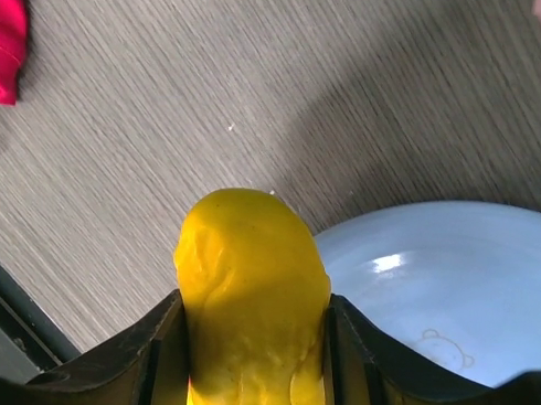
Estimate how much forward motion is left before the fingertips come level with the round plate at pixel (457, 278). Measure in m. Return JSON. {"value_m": 0.031}
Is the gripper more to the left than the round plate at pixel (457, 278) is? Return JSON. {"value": true}
